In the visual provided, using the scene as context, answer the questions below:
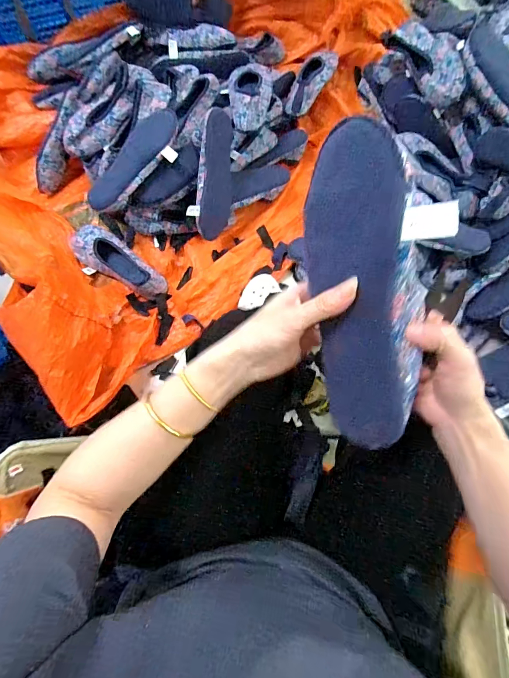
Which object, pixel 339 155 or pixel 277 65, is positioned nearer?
pixel 339 155

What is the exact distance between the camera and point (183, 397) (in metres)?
0.351

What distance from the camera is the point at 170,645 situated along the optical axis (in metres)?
0.250

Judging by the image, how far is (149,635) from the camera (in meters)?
0.255

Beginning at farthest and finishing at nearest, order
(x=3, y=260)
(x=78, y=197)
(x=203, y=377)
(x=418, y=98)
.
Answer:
(x=78, y=197) → (x=418, y=98) → (x=3, y=260) → (x=203, y=377)

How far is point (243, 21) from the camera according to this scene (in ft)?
3.359

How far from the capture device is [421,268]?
0.885 m

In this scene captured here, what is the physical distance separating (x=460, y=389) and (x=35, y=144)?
1.146 meters

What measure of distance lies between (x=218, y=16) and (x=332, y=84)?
1.190ft

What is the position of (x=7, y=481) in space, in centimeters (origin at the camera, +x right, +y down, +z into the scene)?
(-27.7, 15.9, 42.5)

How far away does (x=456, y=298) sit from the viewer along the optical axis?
2.813 ft

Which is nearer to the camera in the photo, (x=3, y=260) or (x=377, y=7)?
(x=3, y=260)

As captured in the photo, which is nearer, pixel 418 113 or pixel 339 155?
pixel 339 155

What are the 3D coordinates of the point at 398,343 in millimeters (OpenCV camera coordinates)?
(115, 3, 292)

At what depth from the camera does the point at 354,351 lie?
30.7 centimetres

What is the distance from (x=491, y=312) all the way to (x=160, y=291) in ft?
2.483

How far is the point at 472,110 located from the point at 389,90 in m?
0.244

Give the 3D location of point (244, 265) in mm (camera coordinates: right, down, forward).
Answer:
(-25, -186, 925)

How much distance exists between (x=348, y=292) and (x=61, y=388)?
643mm

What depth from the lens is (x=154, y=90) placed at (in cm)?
81.8

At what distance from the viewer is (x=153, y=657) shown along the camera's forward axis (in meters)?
0.236

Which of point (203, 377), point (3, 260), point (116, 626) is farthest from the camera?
point (3, 260)

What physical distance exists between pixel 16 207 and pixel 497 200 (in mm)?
1107
